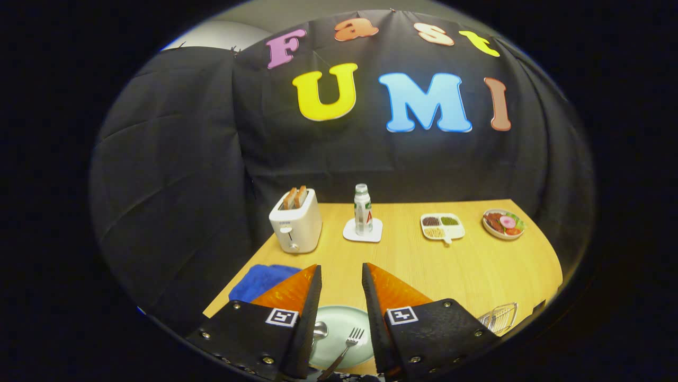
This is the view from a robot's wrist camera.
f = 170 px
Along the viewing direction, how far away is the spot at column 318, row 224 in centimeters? 64.9 cm
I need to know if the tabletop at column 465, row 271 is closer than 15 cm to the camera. No
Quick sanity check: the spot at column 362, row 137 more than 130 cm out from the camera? No
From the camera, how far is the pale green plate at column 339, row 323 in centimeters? 28.2 cm
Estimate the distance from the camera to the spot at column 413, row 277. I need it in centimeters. 40.1 cm
